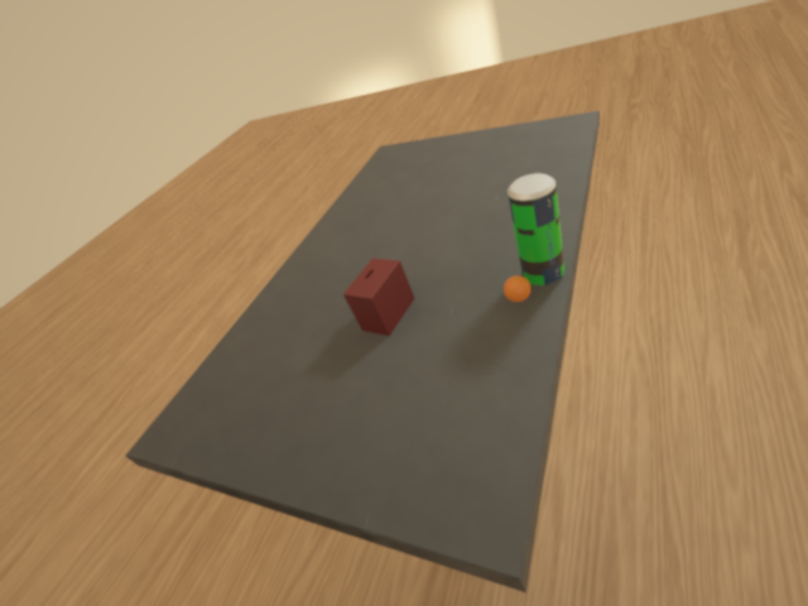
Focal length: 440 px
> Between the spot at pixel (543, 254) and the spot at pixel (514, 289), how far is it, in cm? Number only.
5.4
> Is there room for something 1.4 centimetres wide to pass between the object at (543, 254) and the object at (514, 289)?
no
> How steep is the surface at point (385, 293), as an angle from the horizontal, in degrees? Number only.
89
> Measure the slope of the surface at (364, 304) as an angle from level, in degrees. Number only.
90
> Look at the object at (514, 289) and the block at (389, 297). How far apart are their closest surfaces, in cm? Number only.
13.0
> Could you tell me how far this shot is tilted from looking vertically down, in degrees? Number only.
52
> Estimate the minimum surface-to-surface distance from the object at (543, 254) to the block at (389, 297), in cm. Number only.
15.0
